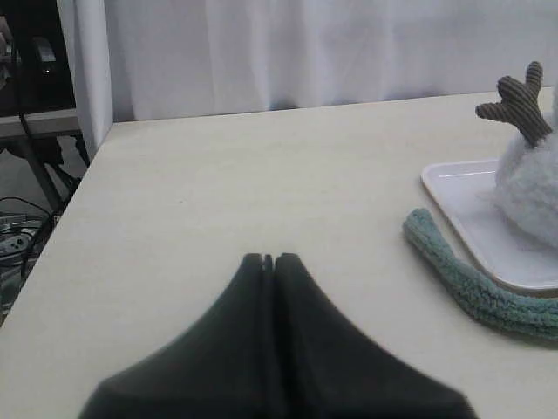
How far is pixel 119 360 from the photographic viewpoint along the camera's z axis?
32.3 centimetres

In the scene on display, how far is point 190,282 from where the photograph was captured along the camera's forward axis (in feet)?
1.263

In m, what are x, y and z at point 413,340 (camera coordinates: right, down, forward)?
(0.099, 0.109, 0.314)

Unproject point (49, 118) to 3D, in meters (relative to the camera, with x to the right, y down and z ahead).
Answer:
(-0.396, -0.125, 0.753)

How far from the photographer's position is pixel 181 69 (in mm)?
656

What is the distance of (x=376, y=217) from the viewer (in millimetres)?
441

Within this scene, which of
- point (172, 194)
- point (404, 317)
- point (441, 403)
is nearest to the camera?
point (441, 403)

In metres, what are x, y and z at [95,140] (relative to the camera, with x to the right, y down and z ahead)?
(-0.271, -0.073, 0.643)

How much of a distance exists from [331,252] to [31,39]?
0.629m

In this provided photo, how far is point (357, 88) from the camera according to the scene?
2.274 ft

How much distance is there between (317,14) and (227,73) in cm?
15.9

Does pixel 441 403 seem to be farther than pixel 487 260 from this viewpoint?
No

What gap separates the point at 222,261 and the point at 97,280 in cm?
11.5

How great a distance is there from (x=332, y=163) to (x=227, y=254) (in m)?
0.199

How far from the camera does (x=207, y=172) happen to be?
546 millimetres

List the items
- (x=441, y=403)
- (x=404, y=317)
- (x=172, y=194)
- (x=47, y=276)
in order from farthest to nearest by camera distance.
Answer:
(x=172, y=194) → (x=47, y=276) → (x=404, y=317) → (x=441, y=403)

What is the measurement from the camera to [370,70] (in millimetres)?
678

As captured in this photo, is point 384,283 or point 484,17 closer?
point 384,283

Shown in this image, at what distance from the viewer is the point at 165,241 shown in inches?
17.18

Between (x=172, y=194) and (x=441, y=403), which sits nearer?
(x=441, y=403)

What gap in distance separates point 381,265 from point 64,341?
0.881 feet

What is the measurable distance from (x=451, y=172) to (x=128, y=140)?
44.9 centimetres

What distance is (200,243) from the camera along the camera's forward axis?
16.86 inches
